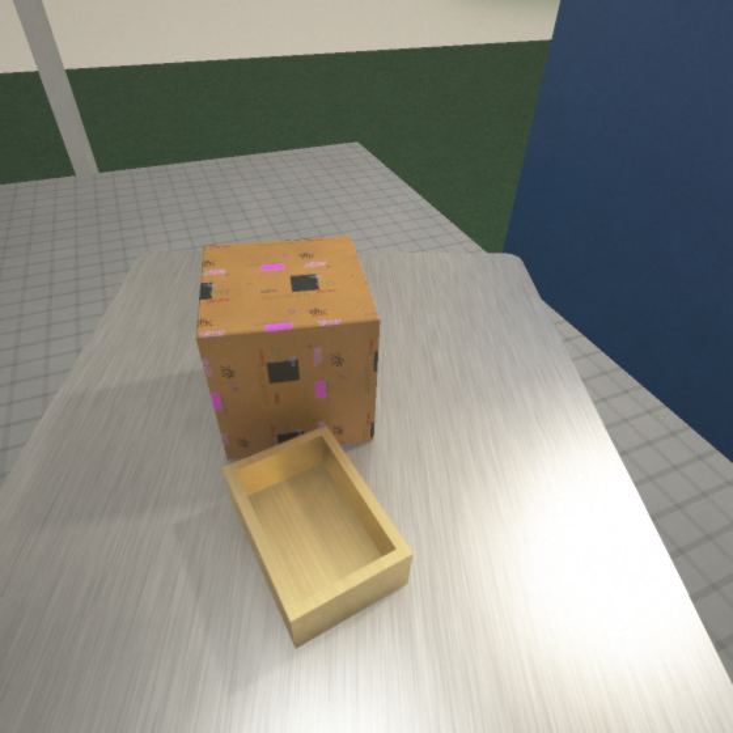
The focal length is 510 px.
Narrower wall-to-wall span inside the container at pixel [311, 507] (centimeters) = 4.4
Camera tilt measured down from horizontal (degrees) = 42
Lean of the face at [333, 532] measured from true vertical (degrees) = 90
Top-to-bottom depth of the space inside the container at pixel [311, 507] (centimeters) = 2.2
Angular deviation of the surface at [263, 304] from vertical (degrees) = 90
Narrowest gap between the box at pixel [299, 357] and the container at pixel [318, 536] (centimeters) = 0.8
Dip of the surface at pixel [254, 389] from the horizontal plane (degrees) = 90
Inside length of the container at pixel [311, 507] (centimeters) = 6.9
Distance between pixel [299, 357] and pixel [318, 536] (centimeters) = 8.3
